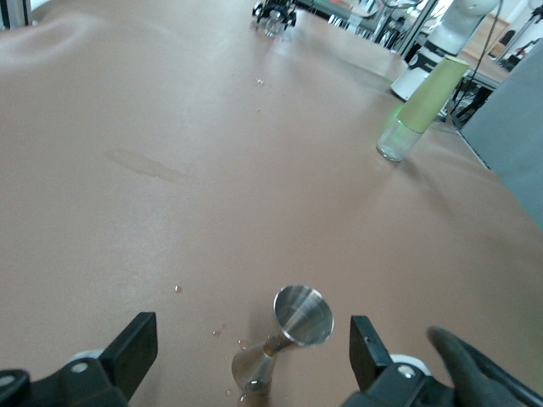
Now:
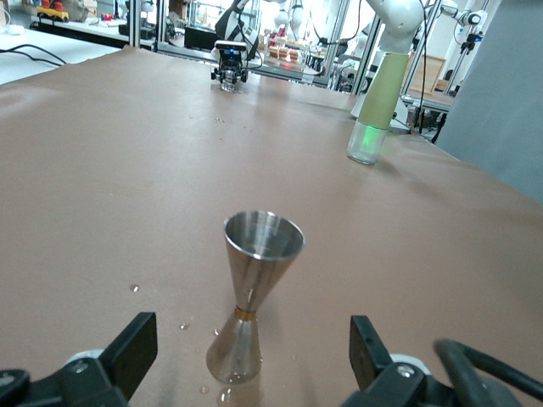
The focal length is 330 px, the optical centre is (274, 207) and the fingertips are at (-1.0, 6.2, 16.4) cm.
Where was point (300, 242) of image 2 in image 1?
[331, 325]
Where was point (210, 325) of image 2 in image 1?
[238, 334]
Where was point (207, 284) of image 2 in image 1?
[237, 292]
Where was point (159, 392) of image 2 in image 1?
[190, 391]
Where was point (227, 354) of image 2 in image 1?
[250, 371]
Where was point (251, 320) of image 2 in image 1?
[274, 357]
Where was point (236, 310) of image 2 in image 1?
[265, 346]
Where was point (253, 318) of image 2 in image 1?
[275, 355]
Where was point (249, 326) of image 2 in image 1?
[271, 360]
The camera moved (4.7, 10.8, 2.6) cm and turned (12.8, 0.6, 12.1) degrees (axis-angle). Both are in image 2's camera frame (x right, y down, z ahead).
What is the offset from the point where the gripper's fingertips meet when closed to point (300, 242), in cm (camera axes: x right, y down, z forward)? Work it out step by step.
Match in image 1: (331, 325)
Lens distortion: small
Corrected for the turn = (331, 325) rotated by (-12.8, -0.6, -12.1) degrees = (368, 399)
Disparity in y = 399 - 242 = 157 px
Pixels from centre = 399 - 207 = 192 px
Depth = (focal length · move down - pixels from centre · move ahead) / disparity = (330 · 10.8 - 192 · 2.6) / 157 = (3564 - 499.2) / 157 = 3064.8 / 157 = 19.5 cm
Right of the camera = (x - centre x) · depth / focal length = (300 - 274) · 19.5 / 330 = 1.5 cm
Down from the camera = (y - centre y) · depth / focal length = (242 - 207) · 19.5 / 330 = 2.1 cm
Offset = (right, down, depth) - fingertips = (1.5, 2.1, 19.5) - (-1.0, 6.2, 16.4) = (2.5, -4.1, 3.1) cm
Would the fingertips close on that exact spot? no
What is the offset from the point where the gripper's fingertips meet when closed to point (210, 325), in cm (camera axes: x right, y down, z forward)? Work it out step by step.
Match in image 1: (238, 334)
Lens distortion: small
Corrected for the turn = (238, 334) rotated by (-12.8, -0.6, -12.1) degrees = (269, 434)
Disparity in y = 434 - 325 = 109 px
Pixels from centre = 434 - 207 = 227 px
Depth = (focal length · move down - pixels from centre · move ahead) / disparity = (330 · 10.8 - 227 · 2.6) / 109 = (3564 - 590.2) / 109 = 2973.8 / 109 = 27.3 cm
Right of the camera = (x - centre x) · depth / focal length = (210 - 274) · 27.3 / 330 = -5.3 cm
Down from the camera = (y - centre y) · depth / focal length = (325 - 207) · 27.3 / 330 = 9.8 cm
Offset = (right, down, depth) - fingertips = (-5.3, 9.8, 27.3) - (-1.0, 6.2, 16.4) = (-4.3, 3.6, 10.9) cm
Would the fingertips close on that exact spot? no
